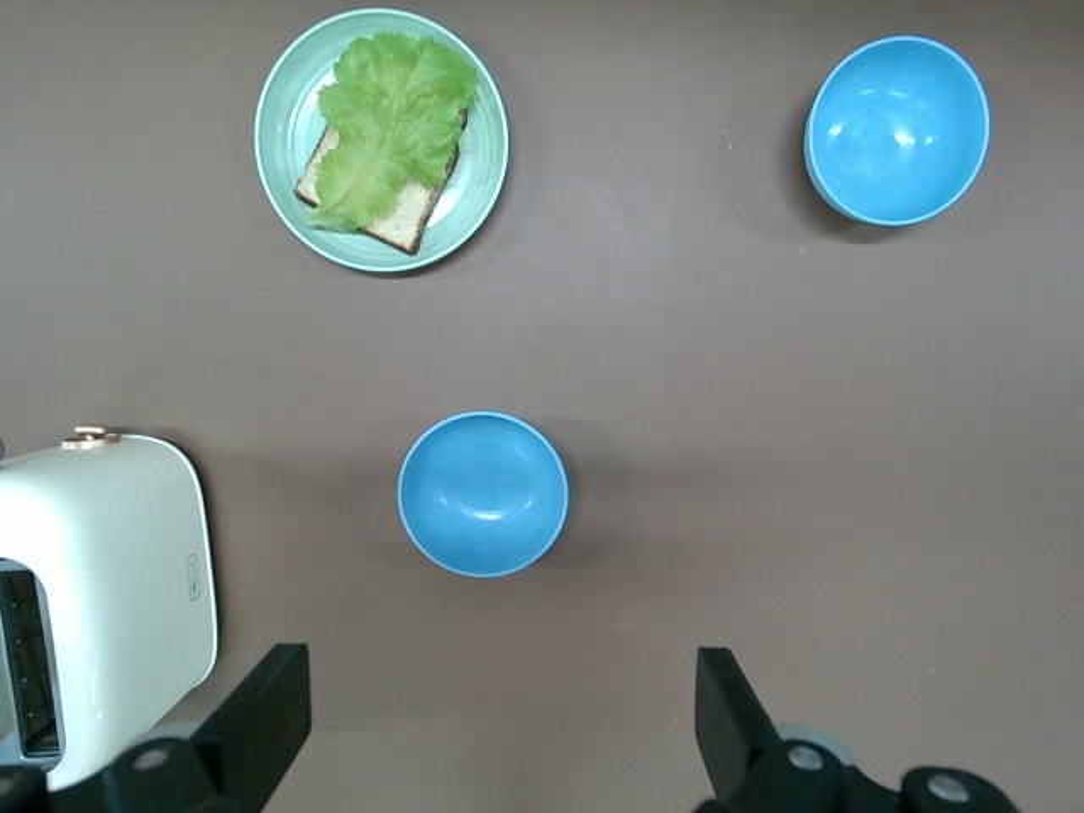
1. Does the green bowl measure wider than 8.7 centimetres across? Return JSON.
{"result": true}
2. So how far away from us is the green bowl in this picture (centimeters)? Roughly is fine. Return JSON.
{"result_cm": 52}
